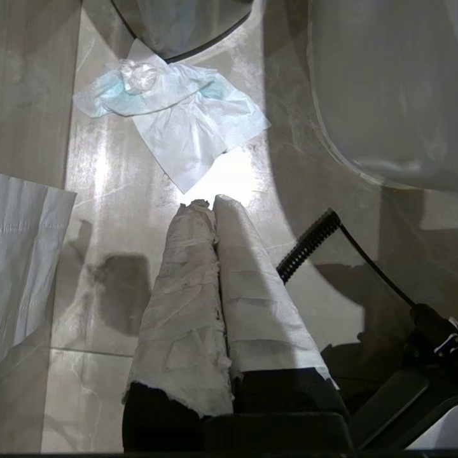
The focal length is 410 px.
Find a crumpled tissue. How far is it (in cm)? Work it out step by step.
Position in the image: (175, 105)
Opposite edges: (119, 67), (226, 152)
Span in pixels = √((226 - 119)² + (152 - 67)²) = 137 px
Physical span ≈ 19.1 cm
Depth = focal length · physical span / span in pixels = 410 · 19.1 / 137 = 57.2 cm
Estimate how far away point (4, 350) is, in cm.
23.0
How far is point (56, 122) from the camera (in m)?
0.530
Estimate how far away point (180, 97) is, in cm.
57.2
